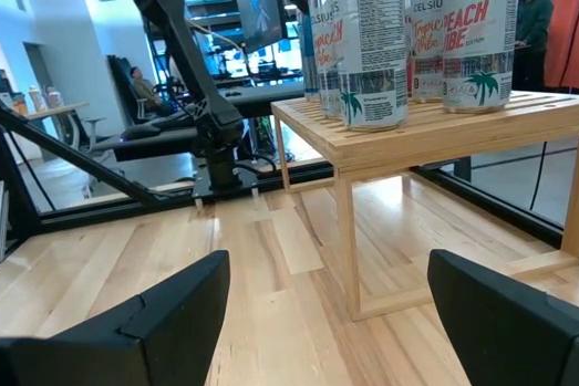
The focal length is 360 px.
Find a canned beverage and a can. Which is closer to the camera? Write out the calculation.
Canned beverage: pixel (426, 66), depth ≈ 38.6 cm
Can: pixel (481, 20), depth ≈ 28.4 cm
Depths: 28.4 < 38.6
Answer: can
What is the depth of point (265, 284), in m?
0.411
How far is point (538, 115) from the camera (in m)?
0.295
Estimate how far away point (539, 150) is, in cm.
336.3
